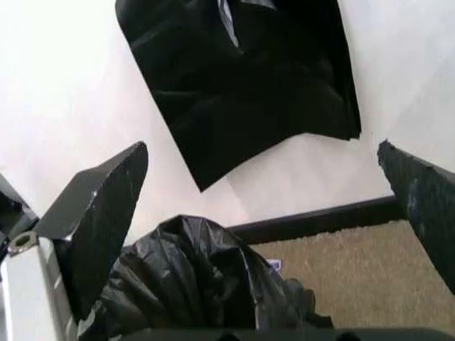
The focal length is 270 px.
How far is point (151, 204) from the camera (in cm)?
70.0
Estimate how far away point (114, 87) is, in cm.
54.9
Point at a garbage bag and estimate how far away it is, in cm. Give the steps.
Location: (272, 71)
Opposite edges: (143, 74), (338, 8)
Size in pixels = √((338 − 143)² + (74 − 8)²) = 206 px
Physical size ≈ 28.3 cm
Distance = focal length × physical size ÷ size in pixels = 270 × 28.3 ÷ 206 = 37.1 cm
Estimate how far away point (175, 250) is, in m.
0.375
